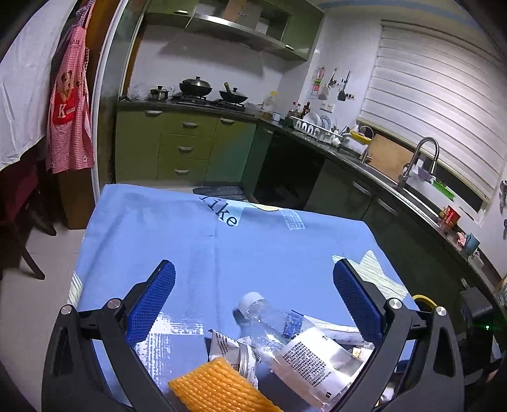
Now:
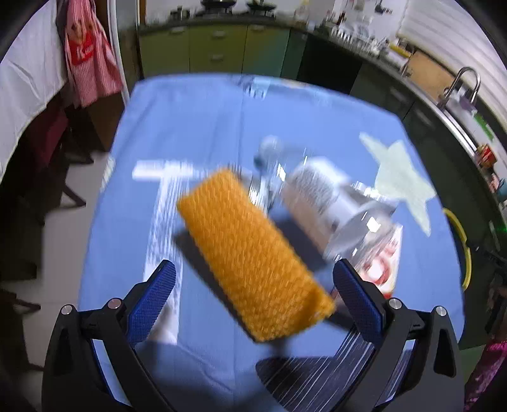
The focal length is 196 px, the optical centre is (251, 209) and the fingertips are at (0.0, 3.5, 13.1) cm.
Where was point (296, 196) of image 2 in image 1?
[288, 370]
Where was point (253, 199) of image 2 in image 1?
[244, 369]
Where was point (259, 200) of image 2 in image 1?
[250, 370]
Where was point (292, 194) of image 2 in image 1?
[283, 368]
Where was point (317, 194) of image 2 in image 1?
[310, 368]
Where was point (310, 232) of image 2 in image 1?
[303, 396]
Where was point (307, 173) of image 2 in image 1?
[299, 351]
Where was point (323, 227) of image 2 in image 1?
[318, 394]
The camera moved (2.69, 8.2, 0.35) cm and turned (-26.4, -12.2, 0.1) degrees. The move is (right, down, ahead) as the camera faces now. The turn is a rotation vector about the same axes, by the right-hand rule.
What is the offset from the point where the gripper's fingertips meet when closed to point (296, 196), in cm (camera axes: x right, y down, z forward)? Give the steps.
In image 1: (288, 370)
Lens distortion: too large to triangulate
Depth by eye ≈ 16.1 cm
Right of the camera = (x − centre x) × depth / focal length = (296 − 251) × 16.1 / 196 = 3.7 cm
Down from the camera = (y − centre y) × depth / focal length = (196 − 209) × 16.1 / 196 = -1.1 cm
From the fingertips = (right, down, depth) − fingertips = (3.7, -1.1, 16.1) − (0.0, 3.5, 13.1) = (3.7, -4.6, 3.0) cm
Would the fingertips close on that exact spot? no
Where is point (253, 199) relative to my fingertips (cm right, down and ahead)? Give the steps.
In image 1: (244, 369)
Lens distortion: too large to triangulate
Depth by eye ≈ 18.6 cm
Right of the camera = (x − centre x) × depth / focal length = (253 − 251) × 18.6 / 196 = 0.2 cm
Down from the camera = (y − centre y) × depth / focal length = (199 − 209) × 18.6 / 196 = -0.9 cm
From the fingertips = (right, down, depth) − fingertips = (0.2, -0.9, 18.6) − (0.0, 3.5, 13.1) = (0.2, -4.4, 5.5) cm
Would the fingertips close on that exact spot? no
